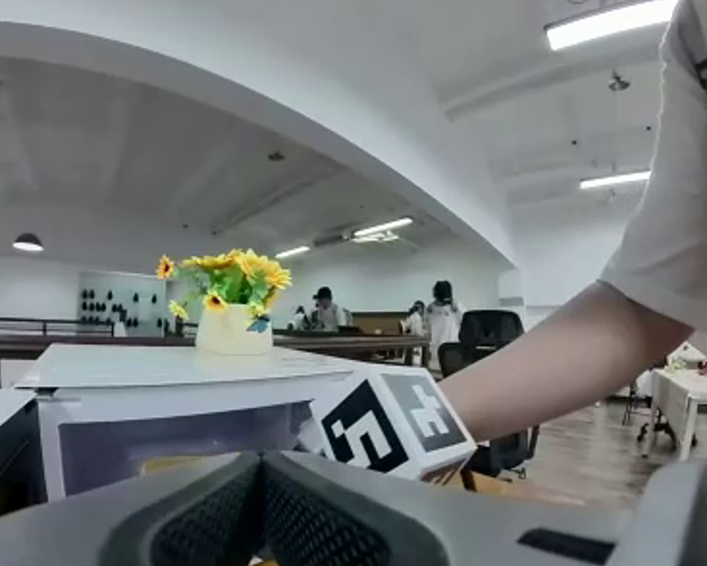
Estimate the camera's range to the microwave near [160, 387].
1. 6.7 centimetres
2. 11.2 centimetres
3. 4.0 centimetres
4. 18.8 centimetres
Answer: 4
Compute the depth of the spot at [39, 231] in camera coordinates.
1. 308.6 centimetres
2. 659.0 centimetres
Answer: 1
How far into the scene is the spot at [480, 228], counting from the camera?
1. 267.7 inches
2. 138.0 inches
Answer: 2
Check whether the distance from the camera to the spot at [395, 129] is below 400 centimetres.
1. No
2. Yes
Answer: 2
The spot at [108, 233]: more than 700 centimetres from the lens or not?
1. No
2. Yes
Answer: 1
